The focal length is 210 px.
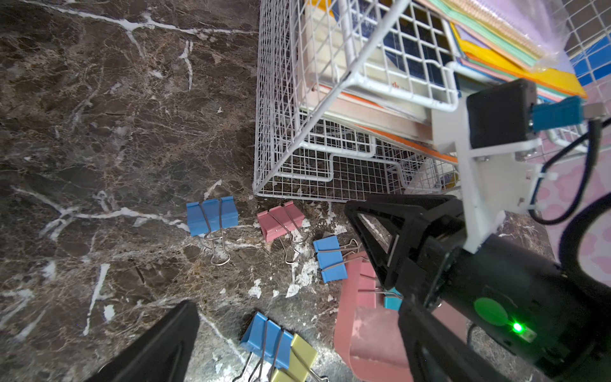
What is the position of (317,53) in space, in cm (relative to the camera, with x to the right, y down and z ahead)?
(1.0, -7.1, 11.9)

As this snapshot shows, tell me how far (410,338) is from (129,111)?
0.315 m

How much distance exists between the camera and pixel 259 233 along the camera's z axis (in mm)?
261

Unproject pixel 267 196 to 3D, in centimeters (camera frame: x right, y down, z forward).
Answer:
(-4.0, 0.8, 27.5)

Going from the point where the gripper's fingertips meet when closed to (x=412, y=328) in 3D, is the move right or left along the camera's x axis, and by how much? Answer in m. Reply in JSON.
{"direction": "right", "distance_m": 0.048}

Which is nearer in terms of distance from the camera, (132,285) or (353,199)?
(132,285)

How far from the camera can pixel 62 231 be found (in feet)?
0.645

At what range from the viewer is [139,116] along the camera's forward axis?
0.798 feet

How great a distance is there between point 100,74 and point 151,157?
0.343 feet

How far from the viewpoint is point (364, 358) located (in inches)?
10.64

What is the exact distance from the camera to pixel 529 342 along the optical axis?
11.1 cm

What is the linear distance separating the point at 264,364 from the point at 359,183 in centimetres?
24.8

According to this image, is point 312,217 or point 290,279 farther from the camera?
point 312,217

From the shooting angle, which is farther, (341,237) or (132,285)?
(341,237)

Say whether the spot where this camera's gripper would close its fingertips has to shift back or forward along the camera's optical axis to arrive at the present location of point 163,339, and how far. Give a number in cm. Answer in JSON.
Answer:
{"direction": "back", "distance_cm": 2.5}

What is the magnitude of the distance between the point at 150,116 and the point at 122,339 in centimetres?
21.4

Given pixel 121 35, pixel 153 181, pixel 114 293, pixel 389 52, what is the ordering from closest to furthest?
pixel 389 52
pixel 114 293
pixel 153 181
pixel 121 35

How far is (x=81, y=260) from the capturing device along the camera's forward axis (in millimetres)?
196

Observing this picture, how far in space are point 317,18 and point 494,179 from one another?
0.434 ft

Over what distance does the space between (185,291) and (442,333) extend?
0.743ft

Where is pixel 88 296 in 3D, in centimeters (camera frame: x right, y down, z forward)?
(-19.0, 9.0, 19.2)

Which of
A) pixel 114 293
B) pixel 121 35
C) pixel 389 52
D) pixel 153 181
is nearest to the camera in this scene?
pixel 389 52

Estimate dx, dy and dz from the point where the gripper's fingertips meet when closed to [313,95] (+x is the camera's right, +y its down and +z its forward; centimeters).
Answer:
(0.9, -10.4, 3.3)

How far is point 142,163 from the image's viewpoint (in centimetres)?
23.3

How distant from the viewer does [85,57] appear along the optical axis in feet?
0.780

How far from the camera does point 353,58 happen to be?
8.6 cm

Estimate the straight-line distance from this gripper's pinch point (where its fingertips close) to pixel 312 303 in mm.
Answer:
188
